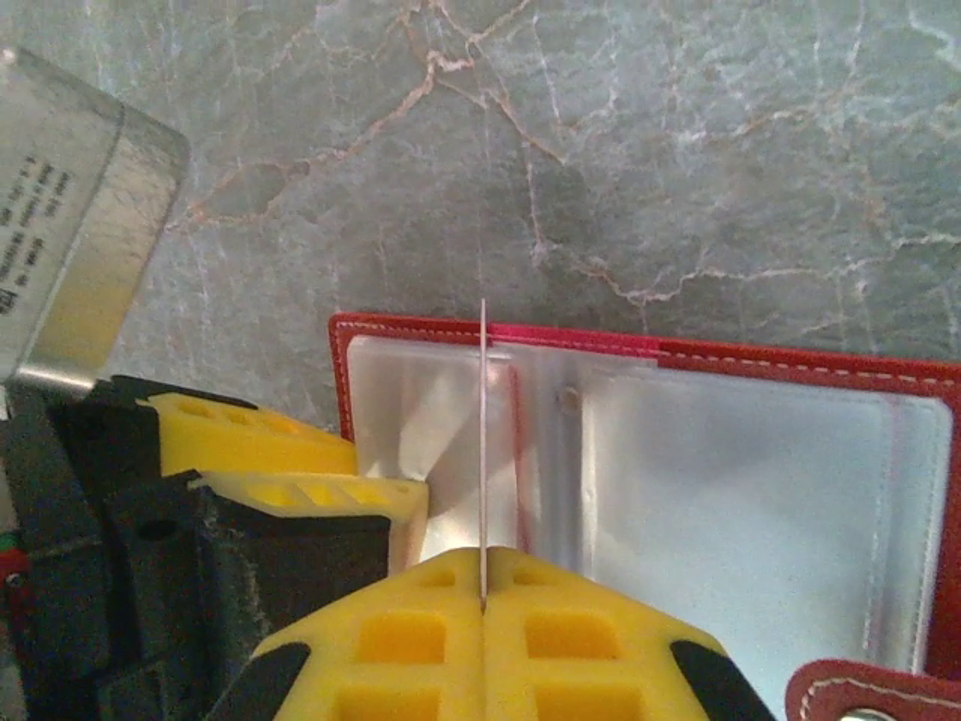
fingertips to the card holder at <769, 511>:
5.4 centimeters
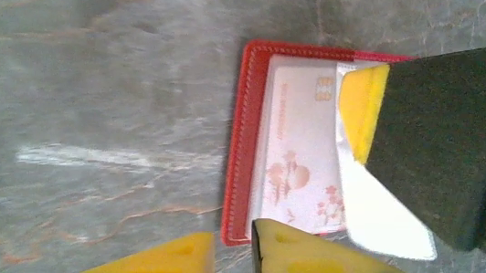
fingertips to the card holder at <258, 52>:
9.2 centimeters
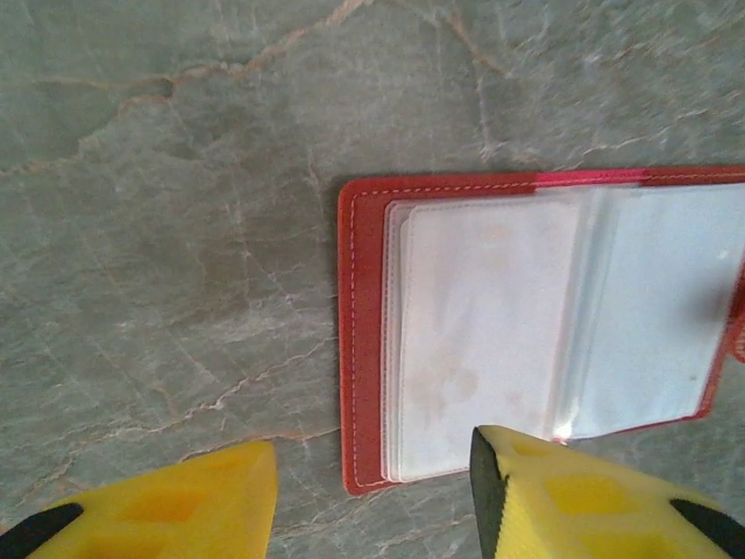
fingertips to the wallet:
8.7 centimeters
